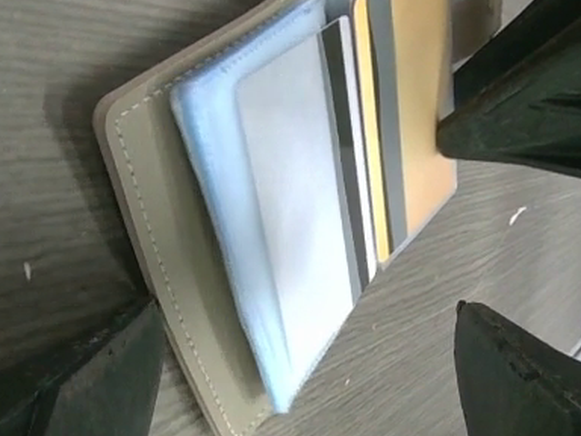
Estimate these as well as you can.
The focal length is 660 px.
[INFO] the spot at 297,306 observed depth: 17 centimetres
[INFO] the spot at 537,429 distance from lens: 9 centimetres
[INFO] the spot at 515,359 camera range: 10 centimetres
[INFO] closer to camera (the spot at 542,295 vs the spot at 413,21): The spot at 413,21
